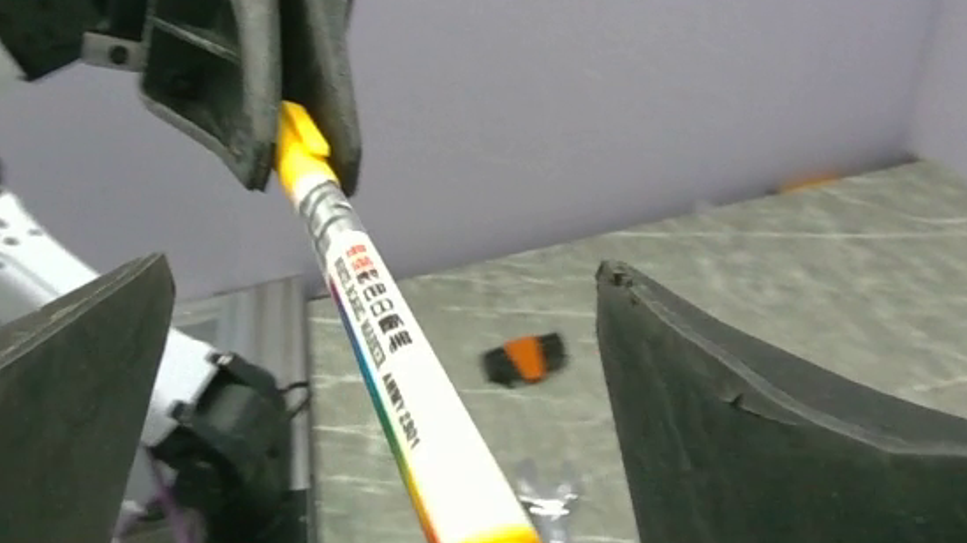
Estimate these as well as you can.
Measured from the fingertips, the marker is 3 inches away.
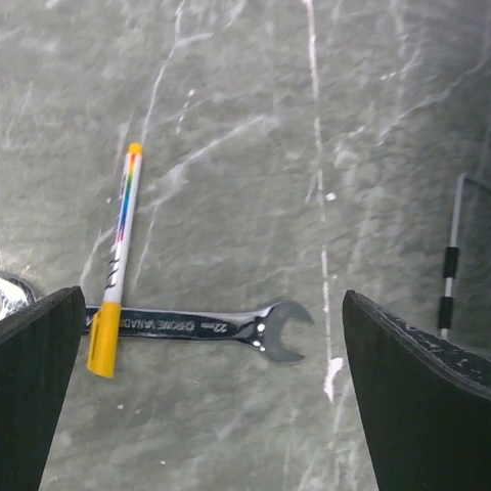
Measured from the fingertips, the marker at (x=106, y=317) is 5 inches away.
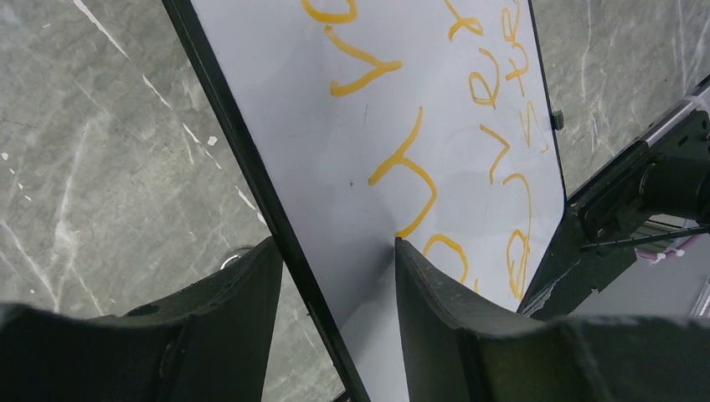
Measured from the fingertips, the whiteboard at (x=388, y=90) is 3 inches away.
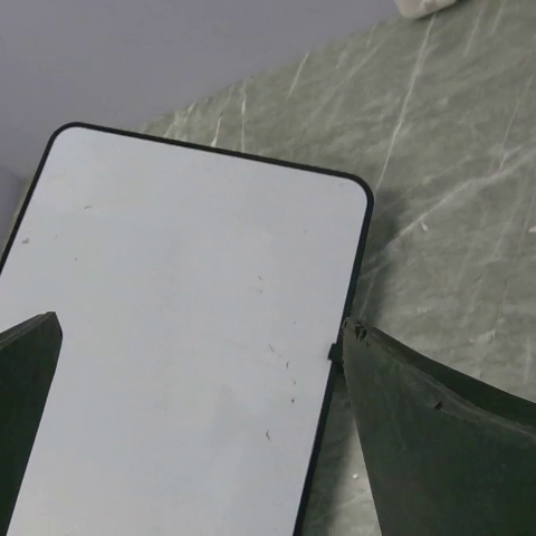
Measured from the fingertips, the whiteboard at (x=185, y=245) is 10 inches away.
